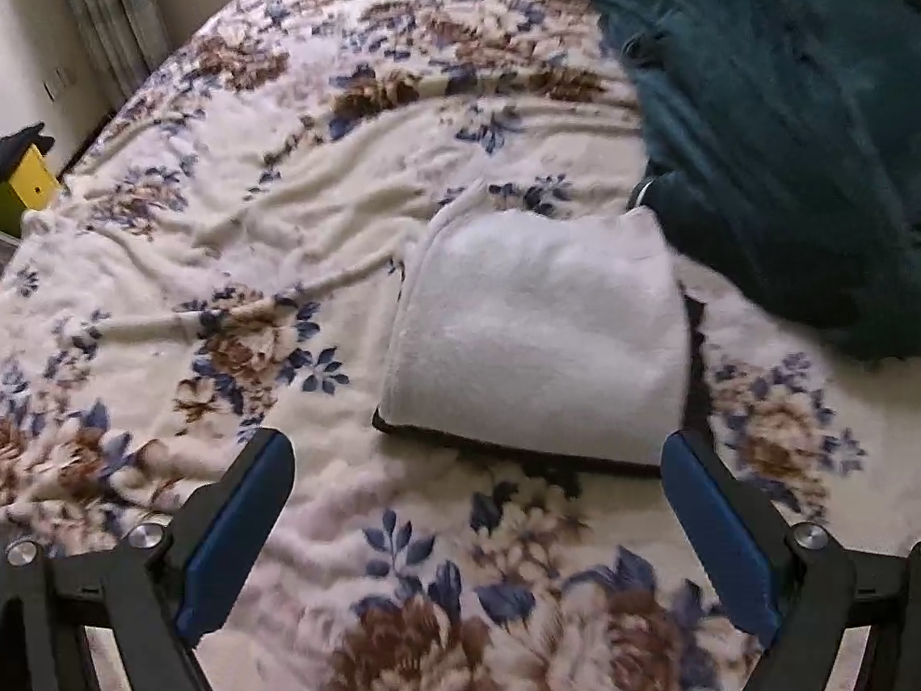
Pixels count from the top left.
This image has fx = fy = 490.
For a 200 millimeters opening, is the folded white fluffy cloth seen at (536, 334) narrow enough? no
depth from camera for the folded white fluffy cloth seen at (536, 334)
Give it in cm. 38.7 centimeters
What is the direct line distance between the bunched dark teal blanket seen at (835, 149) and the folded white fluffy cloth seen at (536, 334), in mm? 451 millimeters
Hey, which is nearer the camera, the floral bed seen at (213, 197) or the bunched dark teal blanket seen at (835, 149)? the bunched dark teal blanket
